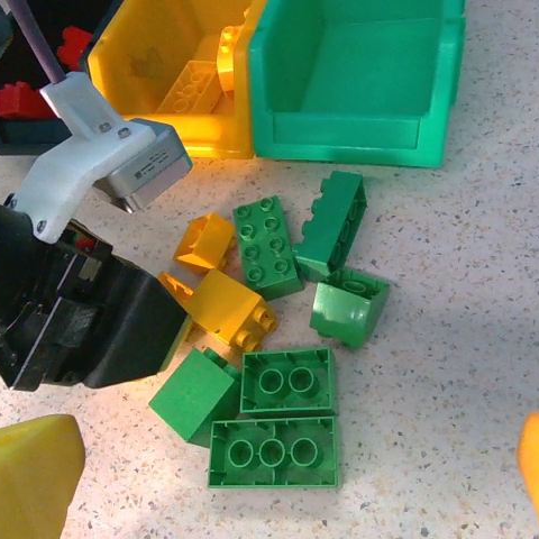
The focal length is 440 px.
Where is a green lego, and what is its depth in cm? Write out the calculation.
Pixel: (254, 451)
Endpoints: (210, 451), (337, 451)
Size in pixels = 337 − 210 = 127 px
Actual size ≈ 6.3 cm
Distance = focal length × actual size / size in pixels = 440 × 6.3 / 127 = 21.8 cm
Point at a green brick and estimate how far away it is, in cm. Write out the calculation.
Pixel: (199, 395)
Endpoints: (173, 429), (230, 365)
Size in pixels = √((230 − 173)² + (429 − 365)²) = 86 px
Actual size ≈ 4.2 cm
Distance = focal length × actual size / size in pixels = 440 × 4.2 / 86 = 21.5 cm
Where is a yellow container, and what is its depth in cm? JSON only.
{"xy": [157, 42], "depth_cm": 35.5}
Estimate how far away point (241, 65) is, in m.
0.27
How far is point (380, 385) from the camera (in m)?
0.24
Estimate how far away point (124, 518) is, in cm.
23.6
